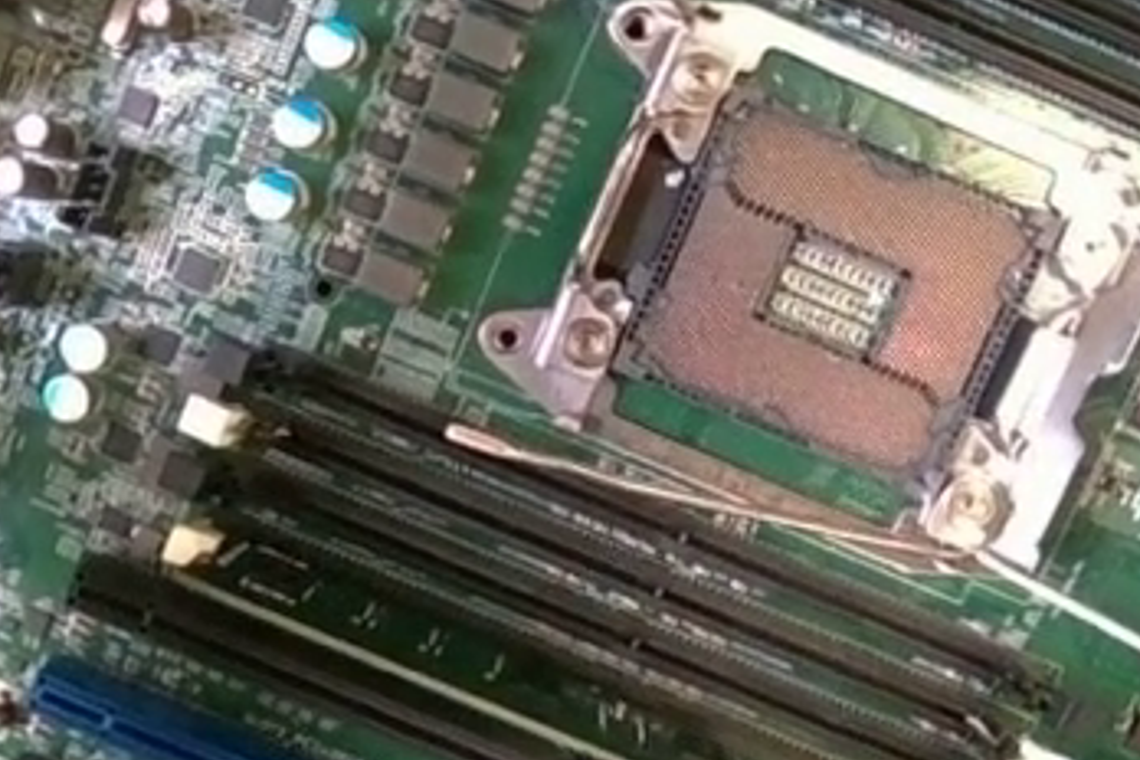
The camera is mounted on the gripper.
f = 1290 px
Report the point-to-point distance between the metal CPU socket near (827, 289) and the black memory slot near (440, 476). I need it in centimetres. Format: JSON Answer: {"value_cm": 7.2}
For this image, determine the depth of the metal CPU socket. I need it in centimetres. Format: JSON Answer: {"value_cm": 21.5}
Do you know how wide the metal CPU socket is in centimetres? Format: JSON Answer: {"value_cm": 5.7}
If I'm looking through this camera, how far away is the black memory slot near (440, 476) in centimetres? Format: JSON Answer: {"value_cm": 22.2}
